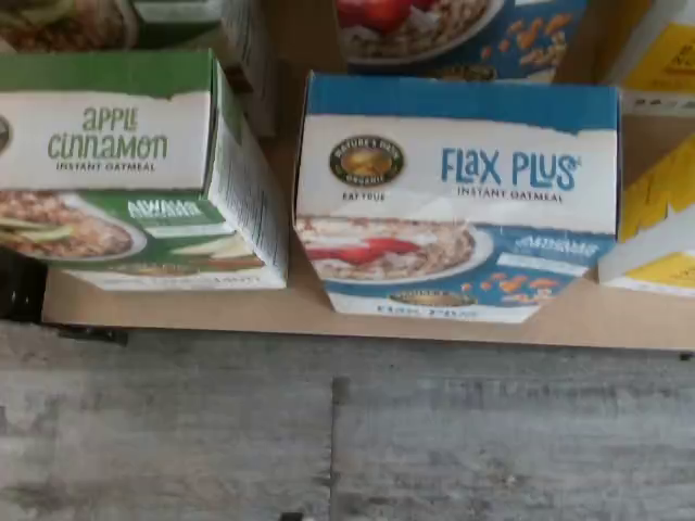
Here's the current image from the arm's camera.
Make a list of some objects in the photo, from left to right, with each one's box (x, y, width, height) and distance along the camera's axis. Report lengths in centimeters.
1. green oatmeal box: [0, 51, 289, 240], 26.2 cm
2. green oatmeal box: [0, 0, 276, 136], 35.6 cm
3. blue oatmeal box: [294, 75, 325, 247], 24.9 cm
4. blue oatmeal box: [336, 0, 251, 81], 34.4 cm
5. yellow box: [597, 0, 98, 117], 37.4 cm
6. yellow box: [598, 135, 97, 161], 35.0 cm

